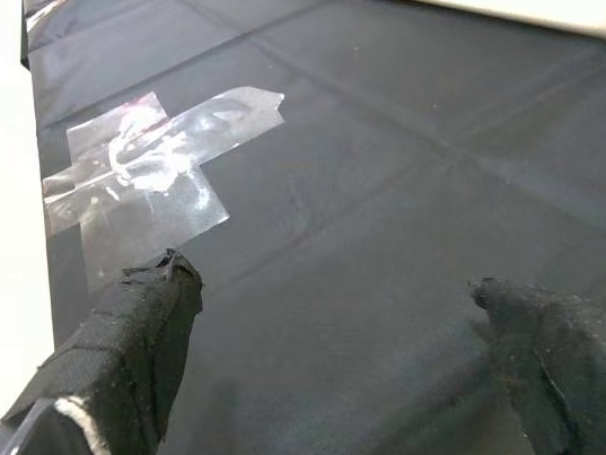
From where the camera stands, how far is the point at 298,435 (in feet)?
0.52

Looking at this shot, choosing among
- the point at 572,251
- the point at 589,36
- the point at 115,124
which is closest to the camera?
the point at 572,251

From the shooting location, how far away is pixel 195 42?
1.510 ft

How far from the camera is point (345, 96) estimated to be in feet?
1.03

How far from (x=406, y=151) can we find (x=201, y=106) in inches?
6.94

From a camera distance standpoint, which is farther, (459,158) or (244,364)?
(459,158)

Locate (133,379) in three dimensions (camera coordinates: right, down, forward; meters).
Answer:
(-0.025, 0.023, 0.069)

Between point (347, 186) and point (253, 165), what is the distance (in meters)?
0.07

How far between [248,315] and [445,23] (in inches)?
11.21

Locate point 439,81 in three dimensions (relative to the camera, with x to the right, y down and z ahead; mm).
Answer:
(89, -95, 299)

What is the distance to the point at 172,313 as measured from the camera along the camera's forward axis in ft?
0.28

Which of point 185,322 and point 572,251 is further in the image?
point 572,251

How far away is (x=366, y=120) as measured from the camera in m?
0.29

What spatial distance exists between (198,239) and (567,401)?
199 mm

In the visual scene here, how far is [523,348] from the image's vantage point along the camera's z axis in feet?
0.28

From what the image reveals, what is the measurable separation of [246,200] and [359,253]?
8.0 cm

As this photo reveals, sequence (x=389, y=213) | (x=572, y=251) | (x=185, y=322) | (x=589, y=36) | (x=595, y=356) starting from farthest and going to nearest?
(x=589, y=36) → (x=389, y=213) → (x=572, y=251) → (x=185, y=322) → (x=595, y=356)

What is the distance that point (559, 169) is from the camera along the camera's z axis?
8.49 inches

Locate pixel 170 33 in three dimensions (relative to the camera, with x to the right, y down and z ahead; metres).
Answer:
(-0.141, -0.208, 0.499)

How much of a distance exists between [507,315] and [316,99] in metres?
0.25

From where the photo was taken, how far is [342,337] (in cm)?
18.1

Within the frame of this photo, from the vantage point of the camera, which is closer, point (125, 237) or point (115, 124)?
point (125, 237)

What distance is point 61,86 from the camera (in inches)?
18.41
